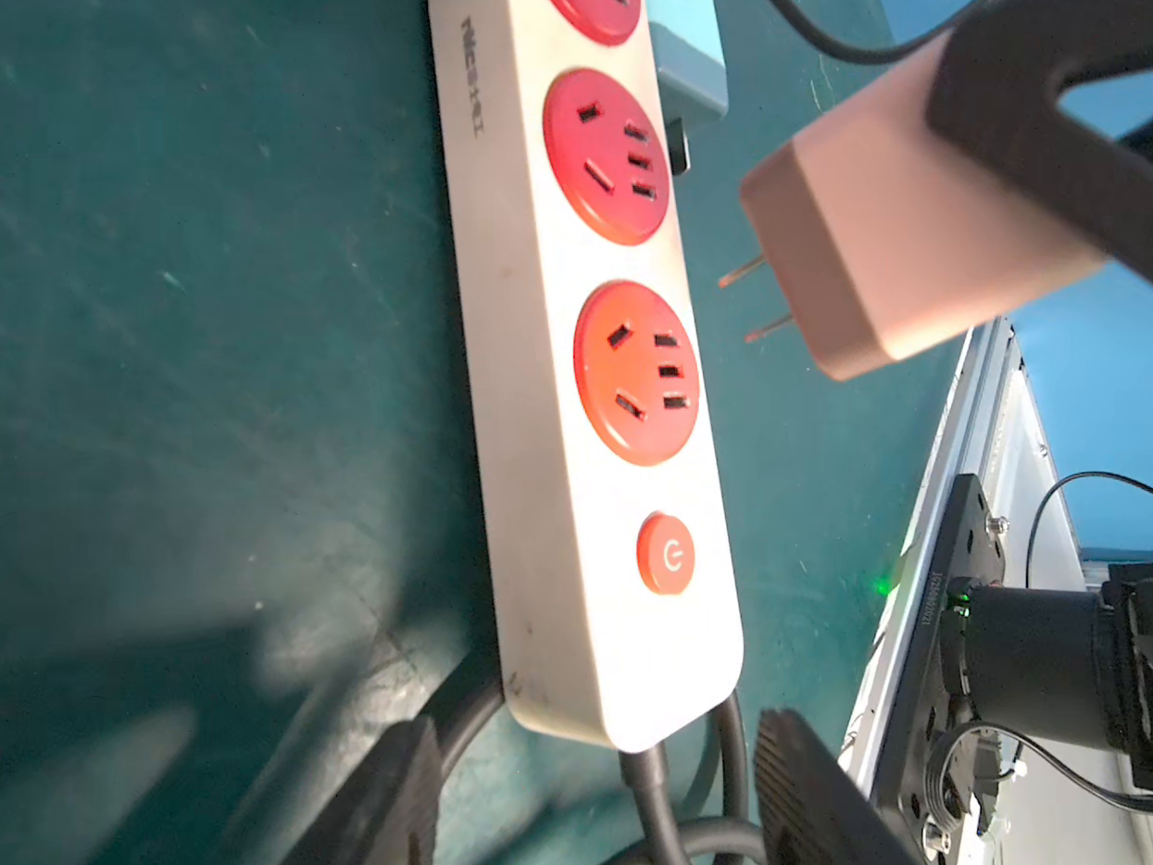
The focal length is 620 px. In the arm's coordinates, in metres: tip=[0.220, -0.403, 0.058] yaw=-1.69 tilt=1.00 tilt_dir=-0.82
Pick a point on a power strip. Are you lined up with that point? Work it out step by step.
Power strip: at (601, 482)
Where the gripper would land, going straight down: (444, 664)
Gap right in the picture: about 0.012 m
Gap up in the picture: about 0.034 m
Picture right, in the arm's axes = (cos(yaw), sin(yaw)) = (cos(-1.69), sin(-1.69)) = (-0.119, -0.993)
Picture up, in the arm's axes = (-sin(yaw), cos(yaw)) = (0.993, -0.119)
Move = gap right * picture right + gap up * picture up = 0.012 * (-0.119, -0.993) + 0.034 * (0.993, -0.119) = (0.032, -0.016) m
Target = tip + move = (0.220, -0.403) + (0.032, -0.016) = (0.252, -0.419) m
Length of the move = sqrt(0.032^2 + (-0.016)^2) = 0.036 m
Lined up (within 0.02 m)? 0.036 >= 0.02, so no
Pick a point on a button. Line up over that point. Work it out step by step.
Button: at (662, 545)
Where the gripper would land, going straight down: (444, 664)
Gap right in the picture: about 0.027 m
Gap up in the picture: about 0.022 m
Picture right, in the arm's axes = (cos(yaw), sin(yaw)) = (cos(-1.69), sin(-1.69)) = (-0.119, -0.993)
Picture up, in the arm's axes = (-sin(yaw), cos(yaw)) = (0.993, -0.119)
Move = gap right * picture right + gap up * picture up = 0.027 * (-0.119, -0.993) + 0.022 * (0.993, -0.119) = (0.019, -0.029) m
Target = tip + move = (0.220, -0.403) + (0.019, -0.029) = (0.239, -0.432) m
Length of the move = sqrt(0.019^2 + (-0.029)^2) = 0.035 m
Lined up before the move (within 0.02 m)? 0.035 >= 0.02, so no
